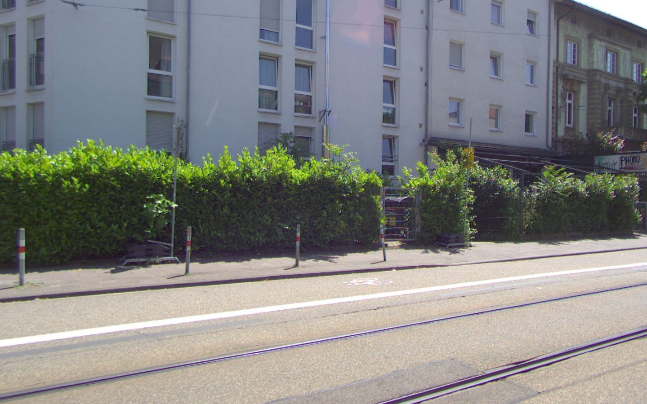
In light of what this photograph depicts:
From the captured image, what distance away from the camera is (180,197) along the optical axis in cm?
1014

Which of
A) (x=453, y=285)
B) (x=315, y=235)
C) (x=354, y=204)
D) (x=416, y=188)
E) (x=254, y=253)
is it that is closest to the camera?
(x=453, y=285)

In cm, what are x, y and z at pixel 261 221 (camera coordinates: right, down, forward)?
(-161, 50, 1132)

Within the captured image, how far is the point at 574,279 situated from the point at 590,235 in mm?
11611

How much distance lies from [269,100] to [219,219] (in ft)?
28.3

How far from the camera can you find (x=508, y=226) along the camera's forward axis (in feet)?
56.7

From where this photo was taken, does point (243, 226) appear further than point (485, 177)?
No

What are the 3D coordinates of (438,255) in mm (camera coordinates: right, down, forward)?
(3084, 1386, 12072)

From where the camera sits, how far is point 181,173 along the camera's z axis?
10.1 m

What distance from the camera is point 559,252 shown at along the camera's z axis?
1392cm

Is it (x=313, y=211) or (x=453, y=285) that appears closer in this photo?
(x=453, y=285)

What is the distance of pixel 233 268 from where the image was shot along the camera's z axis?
29.4ft

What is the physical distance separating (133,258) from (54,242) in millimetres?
1568

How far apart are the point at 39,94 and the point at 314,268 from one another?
10910 millimetres

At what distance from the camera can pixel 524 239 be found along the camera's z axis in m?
16.5

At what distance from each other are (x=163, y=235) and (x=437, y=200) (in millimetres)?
8644

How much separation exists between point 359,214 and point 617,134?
2429 centimetres

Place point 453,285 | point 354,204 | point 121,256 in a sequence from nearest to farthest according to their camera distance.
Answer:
point 453,285
point 121,256
point 354,204

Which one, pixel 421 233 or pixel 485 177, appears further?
pixel 485 177

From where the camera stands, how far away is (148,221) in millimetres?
9514

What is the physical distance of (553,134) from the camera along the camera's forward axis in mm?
28243

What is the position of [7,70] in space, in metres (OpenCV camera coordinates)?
(-11.12, -4.44, 15.12)

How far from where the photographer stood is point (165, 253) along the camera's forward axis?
9699mm
